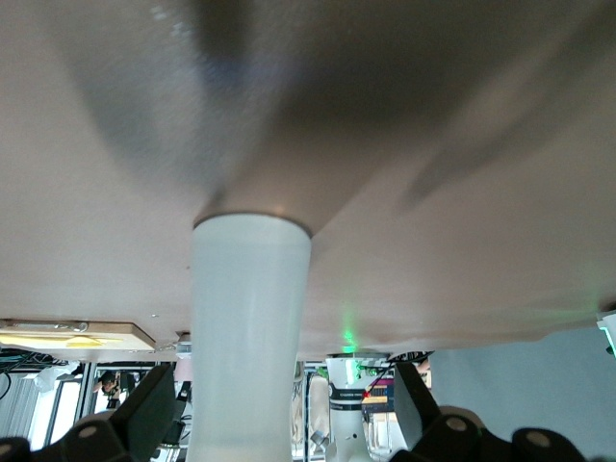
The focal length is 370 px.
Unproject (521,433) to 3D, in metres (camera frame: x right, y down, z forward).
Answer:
(0.055, 0.053, 0.097)

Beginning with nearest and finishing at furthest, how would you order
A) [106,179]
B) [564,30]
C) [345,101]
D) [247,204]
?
[564,30], [345,101], [106,179], [247,204]

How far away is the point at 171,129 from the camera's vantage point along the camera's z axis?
12.6 cm

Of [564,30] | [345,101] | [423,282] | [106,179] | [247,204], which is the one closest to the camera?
[564,30]

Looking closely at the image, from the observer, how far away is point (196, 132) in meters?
0.13

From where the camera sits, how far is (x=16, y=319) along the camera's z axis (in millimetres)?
527

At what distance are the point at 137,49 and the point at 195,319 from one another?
0.14 meters

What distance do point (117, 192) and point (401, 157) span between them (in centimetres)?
12.7

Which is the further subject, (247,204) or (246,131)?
(247,204)

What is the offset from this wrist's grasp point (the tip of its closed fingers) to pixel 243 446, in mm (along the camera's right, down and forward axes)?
(-20, 41, 10)

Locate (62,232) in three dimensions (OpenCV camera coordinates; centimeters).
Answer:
(-14.4, 0.0, 21.4)

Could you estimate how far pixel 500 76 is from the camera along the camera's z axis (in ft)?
0.34

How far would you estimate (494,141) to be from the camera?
0.443 feet

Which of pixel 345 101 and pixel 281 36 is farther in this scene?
pixel 345 101

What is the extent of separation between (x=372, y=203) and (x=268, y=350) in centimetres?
9.2

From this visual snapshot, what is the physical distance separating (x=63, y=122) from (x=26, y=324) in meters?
0.56

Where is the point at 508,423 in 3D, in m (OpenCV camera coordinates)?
(0.851, 0.818, 1.583)

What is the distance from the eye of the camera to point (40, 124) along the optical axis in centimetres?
12.3

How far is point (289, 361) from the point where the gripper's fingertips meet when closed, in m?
0.04

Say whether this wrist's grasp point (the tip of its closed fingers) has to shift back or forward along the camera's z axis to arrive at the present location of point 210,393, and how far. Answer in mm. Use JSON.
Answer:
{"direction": "forward", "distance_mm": 19}

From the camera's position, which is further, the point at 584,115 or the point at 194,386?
the point at 194,386

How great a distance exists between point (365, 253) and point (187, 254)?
4.82 inches

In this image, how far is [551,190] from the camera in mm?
170

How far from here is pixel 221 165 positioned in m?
0.15

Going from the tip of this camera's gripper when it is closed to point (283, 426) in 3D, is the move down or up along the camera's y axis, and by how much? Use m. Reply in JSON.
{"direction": "down", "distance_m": 0.040}

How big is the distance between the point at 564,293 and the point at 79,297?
51.0 cm

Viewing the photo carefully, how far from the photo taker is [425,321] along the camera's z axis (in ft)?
1.94
